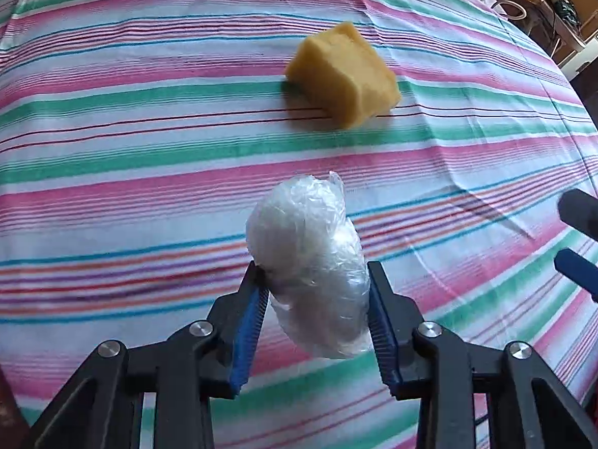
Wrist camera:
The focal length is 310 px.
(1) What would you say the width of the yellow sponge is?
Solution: Approximately 2.7 in.
